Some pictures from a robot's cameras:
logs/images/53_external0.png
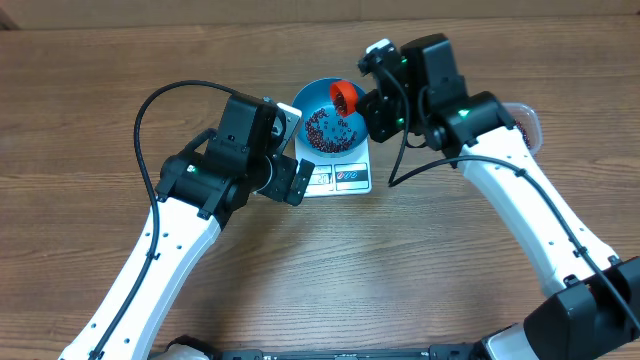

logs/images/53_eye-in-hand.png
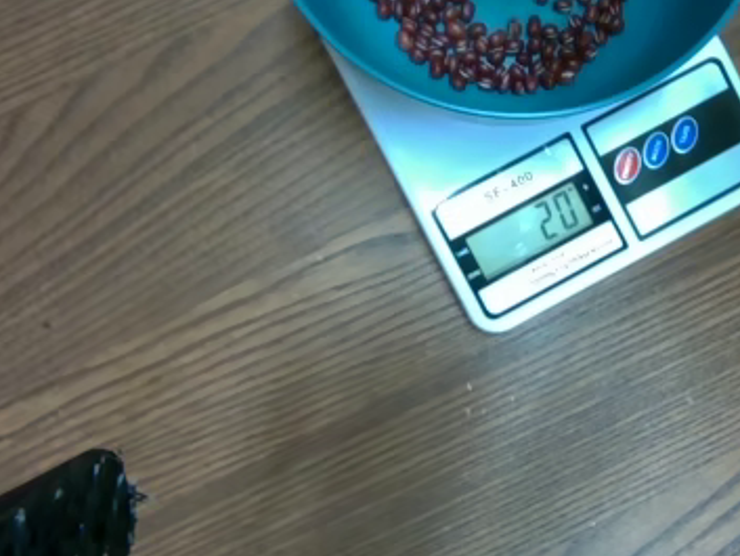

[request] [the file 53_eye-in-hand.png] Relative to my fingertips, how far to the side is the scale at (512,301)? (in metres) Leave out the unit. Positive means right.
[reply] 0.02
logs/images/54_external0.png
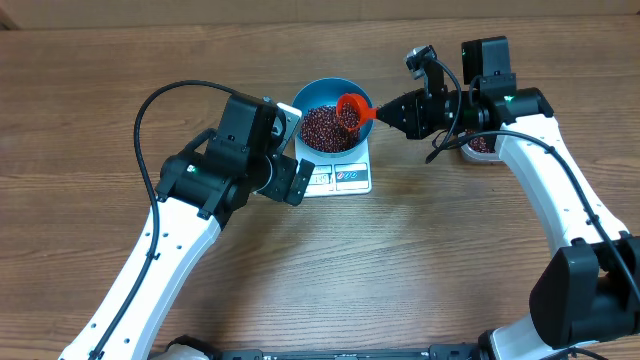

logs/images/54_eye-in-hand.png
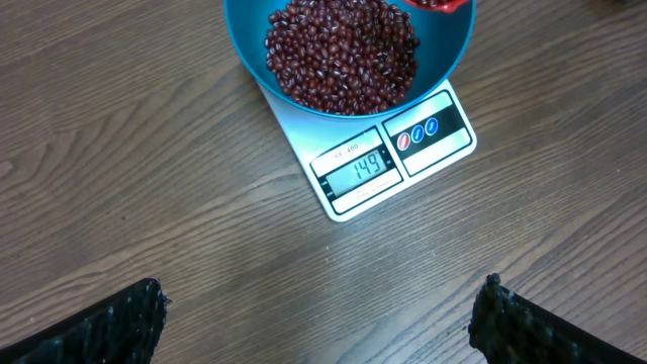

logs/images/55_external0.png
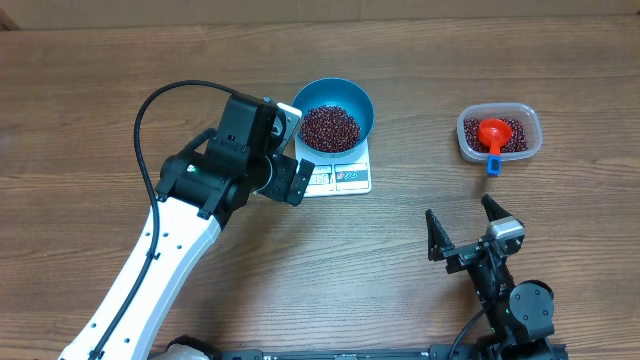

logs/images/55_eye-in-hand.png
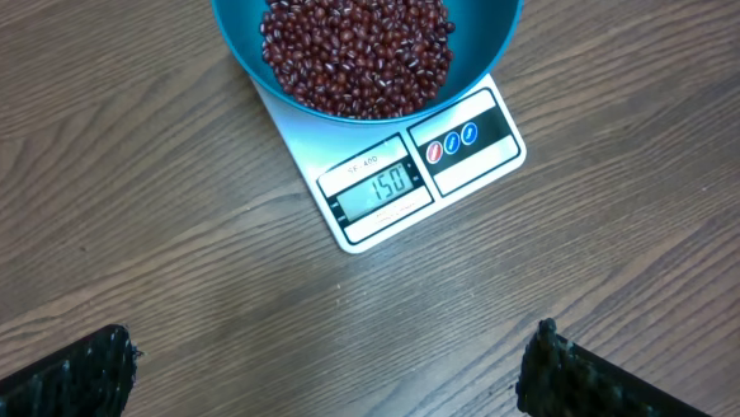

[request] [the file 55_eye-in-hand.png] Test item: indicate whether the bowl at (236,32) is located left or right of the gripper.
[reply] left
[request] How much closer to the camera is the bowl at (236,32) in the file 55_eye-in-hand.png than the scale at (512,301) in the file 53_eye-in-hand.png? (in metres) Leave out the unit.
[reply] 0.06
